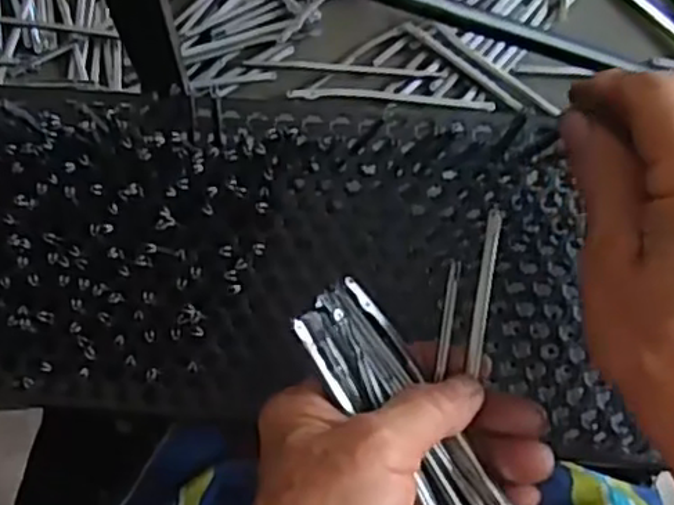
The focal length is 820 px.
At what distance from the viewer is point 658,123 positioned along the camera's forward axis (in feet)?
0.940

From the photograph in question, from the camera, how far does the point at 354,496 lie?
0.262 meters

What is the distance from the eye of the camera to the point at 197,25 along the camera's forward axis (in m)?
0.452

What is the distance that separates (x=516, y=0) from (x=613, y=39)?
0.173 ft

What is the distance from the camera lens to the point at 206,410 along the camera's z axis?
1.150 feet

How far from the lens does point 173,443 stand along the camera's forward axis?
1.519 feet

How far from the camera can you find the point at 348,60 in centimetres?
45.7

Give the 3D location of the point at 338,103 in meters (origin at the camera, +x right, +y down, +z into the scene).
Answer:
(-0.003, -0.078, 0.452)

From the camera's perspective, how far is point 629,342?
11.52 inches

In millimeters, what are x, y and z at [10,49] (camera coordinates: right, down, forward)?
(-180, -112, 436)

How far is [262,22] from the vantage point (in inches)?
17.61

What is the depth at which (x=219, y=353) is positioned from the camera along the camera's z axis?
0.351 m

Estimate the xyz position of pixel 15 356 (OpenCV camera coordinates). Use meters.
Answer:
(-0.143, 0.046, 0.343)

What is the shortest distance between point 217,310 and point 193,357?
23 millimetres

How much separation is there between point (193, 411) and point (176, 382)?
0.015 meters
